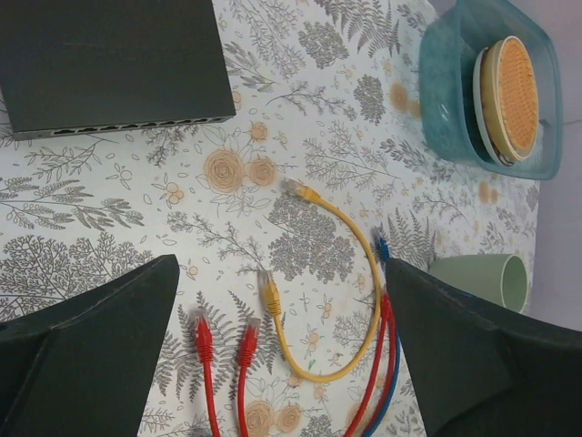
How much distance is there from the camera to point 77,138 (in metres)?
0.255

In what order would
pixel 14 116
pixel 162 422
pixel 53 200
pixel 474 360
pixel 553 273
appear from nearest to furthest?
pixel 474 360 → pixel 14 116 → pixel 53 200 → pixel 162 422 → pixel 553 273

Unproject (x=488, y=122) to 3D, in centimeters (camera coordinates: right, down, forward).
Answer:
(31.2, -15.1, 53.7)

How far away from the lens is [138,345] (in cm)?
11.1

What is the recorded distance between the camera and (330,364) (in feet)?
1.292

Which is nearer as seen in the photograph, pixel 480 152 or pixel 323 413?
pixel 323 413

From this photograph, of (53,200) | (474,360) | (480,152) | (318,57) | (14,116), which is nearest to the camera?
(474,360)

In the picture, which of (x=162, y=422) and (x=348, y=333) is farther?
(x=348, y=333)

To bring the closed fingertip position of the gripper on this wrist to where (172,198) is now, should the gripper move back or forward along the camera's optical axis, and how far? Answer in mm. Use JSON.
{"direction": "forward", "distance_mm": 146}

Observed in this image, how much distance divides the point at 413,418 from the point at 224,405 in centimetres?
30.0

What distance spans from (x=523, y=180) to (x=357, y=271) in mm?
518

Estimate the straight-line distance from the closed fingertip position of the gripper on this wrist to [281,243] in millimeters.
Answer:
209

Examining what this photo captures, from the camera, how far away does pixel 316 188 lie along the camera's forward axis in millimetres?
388

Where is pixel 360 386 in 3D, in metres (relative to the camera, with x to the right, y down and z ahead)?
(0.091, 0.195, 0.421)

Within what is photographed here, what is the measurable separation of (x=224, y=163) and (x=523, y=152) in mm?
530

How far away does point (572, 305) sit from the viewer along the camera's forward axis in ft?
2.315

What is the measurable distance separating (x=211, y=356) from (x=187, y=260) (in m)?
0.082

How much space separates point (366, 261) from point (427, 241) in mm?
134

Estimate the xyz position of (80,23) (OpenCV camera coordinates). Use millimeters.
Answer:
(-136, -132, 235)

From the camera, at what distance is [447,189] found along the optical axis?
0.546 metres

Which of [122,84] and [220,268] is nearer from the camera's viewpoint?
[122,84]

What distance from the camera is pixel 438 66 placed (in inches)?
17.89

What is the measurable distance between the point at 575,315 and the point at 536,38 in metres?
0.528

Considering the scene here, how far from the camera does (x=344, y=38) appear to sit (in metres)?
0.421

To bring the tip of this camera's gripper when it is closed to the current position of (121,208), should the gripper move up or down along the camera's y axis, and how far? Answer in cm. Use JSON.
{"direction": "up", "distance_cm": 2.8}

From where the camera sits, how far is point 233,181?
329 mm

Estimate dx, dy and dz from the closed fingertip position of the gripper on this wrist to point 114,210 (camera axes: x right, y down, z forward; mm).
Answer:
(-127, -26, 119)
